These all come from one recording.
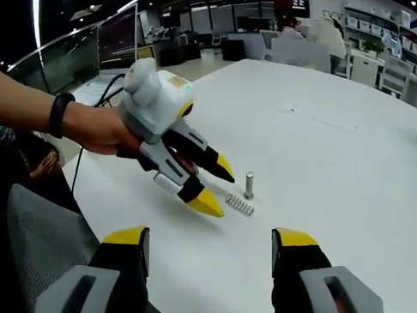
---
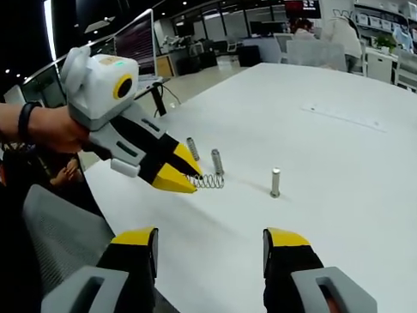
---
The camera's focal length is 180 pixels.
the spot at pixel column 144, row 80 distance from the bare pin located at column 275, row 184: 54.7 centimeters.
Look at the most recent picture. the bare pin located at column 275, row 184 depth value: 27.1 centimeters.
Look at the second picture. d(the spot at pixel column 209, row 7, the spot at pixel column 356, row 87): 600.3 centimeters.
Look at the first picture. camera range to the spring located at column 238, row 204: 29.6 centimeters.
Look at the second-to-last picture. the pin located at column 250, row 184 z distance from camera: 28.0 centimeters.
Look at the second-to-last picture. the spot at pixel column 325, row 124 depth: 43.8 centimeters.
